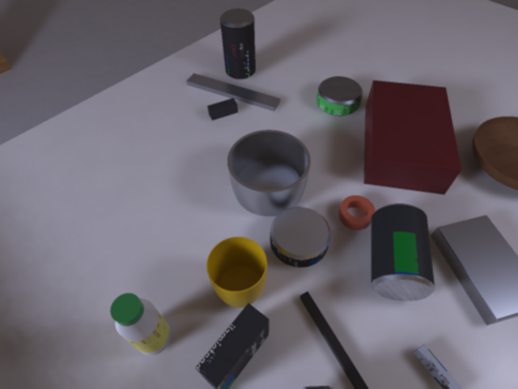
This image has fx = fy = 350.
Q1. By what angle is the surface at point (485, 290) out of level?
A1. 1 deg.

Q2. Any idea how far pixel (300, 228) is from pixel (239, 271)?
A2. 10.4 cm.

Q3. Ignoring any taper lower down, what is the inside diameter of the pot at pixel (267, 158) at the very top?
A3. 11.4 cm.

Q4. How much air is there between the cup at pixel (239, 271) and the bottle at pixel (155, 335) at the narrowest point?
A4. 6.7 cm.

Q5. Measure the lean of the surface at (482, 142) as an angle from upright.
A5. 55 deg.

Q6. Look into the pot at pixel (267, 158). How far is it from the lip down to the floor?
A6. 6.2 cm.

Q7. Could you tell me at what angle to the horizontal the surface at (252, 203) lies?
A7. 86 deg.

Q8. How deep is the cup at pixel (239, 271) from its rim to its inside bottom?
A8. 7.1 cm.

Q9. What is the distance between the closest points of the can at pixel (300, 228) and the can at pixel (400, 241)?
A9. 5.5 cm.

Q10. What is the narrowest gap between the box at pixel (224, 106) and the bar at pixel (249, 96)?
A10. 2.0 cm.

